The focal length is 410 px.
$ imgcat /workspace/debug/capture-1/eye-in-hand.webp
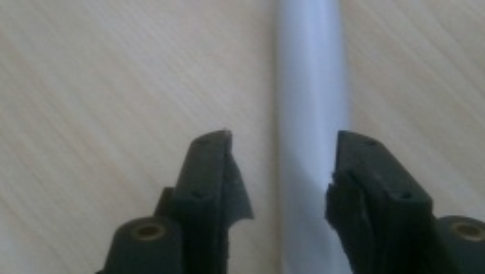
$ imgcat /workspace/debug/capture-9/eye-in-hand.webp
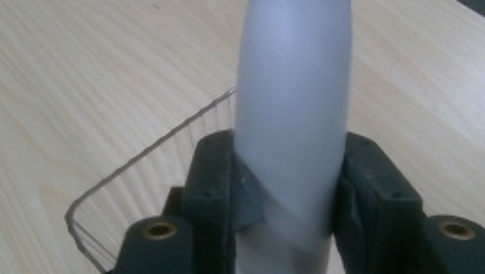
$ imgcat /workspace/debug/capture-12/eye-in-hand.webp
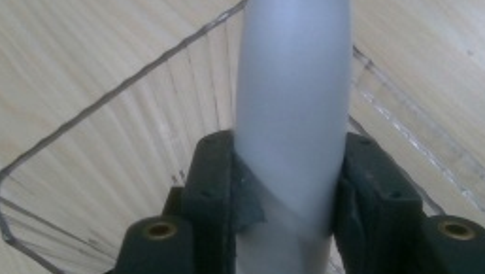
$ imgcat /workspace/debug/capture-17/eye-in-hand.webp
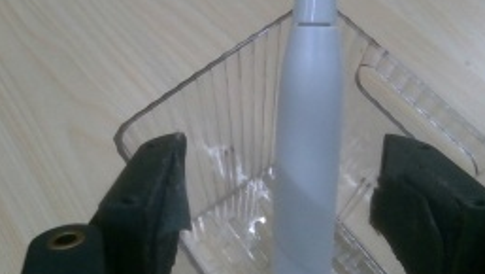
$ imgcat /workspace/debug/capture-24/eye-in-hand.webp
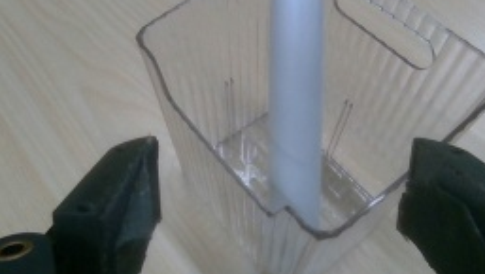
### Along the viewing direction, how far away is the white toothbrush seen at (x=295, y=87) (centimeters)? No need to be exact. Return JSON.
{"result_cm": 17}

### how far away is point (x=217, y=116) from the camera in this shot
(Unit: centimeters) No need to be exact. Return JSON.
{"result_cm": 23}

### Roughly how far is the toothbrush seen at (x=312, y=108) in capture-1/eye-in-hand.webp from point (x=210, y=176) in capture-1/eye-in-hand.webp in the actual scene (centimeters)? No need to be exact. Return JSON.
{"result_cm": 7}

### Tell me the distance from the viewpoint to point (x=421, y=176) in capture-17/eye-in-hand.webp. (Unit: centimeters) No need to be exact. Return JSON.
{"result_cm": 8}

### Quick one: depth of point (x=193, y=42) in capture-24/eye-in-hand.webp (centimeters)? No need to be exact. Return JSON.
{"result_cm": 18}

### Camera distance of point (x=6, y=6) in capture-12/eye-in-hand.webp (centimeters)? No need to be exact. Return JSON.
{"result_cm": 24}

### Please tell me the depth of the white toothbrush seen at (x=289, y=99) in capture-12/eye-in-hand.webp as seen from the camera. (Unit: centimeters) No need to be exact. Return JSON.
{"result_cm": 8}

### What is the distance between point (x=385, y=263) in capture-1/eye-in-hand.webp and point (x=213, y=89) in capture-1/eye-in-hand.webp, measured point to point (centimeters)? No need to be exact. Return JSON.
{"result_cm": 10}

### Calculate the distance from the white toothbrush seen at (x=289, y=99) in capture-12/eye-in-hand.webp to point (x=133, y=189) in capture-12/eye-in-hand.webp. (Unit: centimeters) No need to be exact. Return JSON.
{"result_cm": 14}

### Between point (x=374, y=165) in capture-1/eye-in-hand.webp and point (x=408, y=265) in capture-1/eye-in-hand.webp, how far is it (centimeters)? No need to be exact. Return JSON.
{"result_cm": 2}

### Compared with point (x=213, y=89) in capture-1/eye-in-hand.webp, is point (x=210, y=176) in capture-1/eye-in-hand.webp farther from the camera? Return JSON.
{"result": false}

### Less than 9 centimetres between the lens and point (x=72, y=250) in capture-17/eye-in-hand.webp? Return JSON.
{"result": true}

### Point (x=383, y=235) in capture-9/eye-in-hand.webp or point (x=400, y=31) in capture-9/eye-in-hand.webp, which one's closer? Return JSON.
{"result": "point (x=383, y=235) in capture-9/eye-in-hand.webp"}

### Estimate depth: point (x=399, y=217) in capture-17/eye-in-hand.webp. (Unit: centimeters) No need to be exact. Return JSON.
{"result_cm": 9}

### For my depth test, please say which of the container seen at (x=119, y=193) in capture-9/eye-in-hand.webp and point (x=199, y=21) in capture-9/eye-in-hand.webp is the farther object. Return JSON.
{"result": "point (x=199, y=21) in capture-9/eye-in-hand.webp"}

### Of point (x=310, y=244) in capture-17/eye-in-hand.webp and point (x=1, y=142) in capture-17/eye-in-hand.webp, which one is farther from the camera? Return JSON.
{"result": "point (x=1, y=142) in capture-17/eye-in-hand.webp"}

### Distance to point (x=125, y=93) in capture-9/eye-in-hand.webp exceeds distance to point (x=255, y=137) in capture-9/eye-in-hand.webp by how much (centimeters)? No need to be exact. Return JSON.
{"result_cm": 20}

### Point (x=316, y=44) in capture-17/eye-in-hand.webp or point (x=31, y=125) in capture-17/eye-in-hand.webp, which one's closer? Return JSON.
{"result": "point (x=316, y=44) in capture-17/eye-in-hand.webp"}

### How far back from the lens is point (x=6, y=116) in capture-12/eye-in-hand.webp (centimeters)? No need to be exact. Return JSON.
{"result_cm": 22}

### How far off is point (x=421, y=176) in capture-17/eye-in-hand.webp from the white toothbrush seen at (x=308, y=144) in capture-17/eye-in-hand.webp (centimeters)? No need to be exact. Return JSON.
{"result_cm": 6}

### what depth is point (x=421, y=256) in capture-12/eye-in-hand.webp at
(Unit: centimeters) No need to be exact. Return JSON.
{"result_cm": 7}

